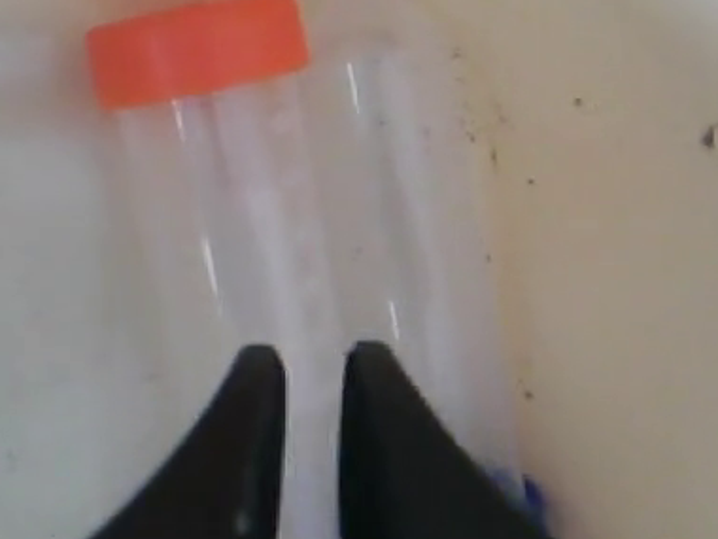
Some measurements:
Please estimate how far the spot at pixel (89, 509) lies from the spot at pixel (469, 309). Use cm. approx 7.7 cm
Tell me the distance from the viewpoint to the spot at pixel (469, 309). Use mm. Somewhere near 182 mm.
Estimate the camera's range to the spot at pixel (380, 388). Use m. About 0.106 m.
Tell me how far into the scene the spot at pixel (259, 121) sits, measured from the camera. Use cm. Close to 16.7 cm.
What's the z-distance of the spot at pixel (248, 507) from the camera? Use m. About 0.082 m from the camera.
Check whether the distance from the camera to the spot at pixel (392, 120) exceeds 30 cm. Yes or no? no
